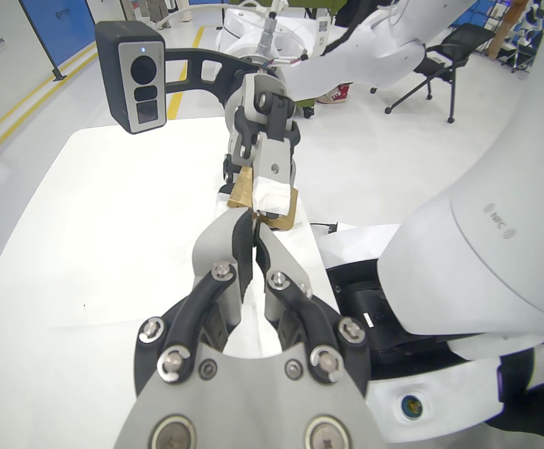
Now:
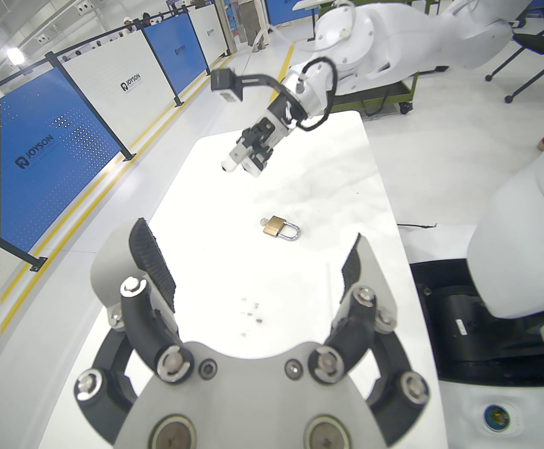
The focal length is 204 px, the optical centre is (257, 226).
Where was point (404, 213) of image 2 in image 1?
[312, 213]
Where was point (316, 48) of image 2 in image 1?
[231, 35]
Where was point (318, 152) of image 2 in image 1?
hidden
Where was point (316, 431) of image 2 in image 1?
on the gripper
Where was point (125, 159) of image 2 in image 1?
out of view
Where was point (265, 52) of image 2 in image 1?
[170, 32]
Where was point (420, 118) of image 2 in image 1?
[319, 124]
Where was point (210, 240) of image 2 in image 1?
[93, 289]
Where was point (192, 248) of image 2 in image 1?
[65, 306]
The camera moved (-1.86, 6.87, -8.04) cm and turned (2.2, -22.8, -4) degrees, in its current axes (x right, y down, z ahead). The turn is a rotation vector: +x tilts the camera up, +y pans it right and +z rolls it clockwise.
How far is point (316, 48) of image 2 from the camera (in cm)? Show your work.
Match in image 1: (231, 35)
Lens distortion: too large to triangulate
Depth by eye ≈ 26.6 cm
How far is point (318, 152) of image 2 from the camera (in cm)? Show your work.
Match in image 1: hidden, so can't triangulate
Depth by eye ≈ 56.1 cm
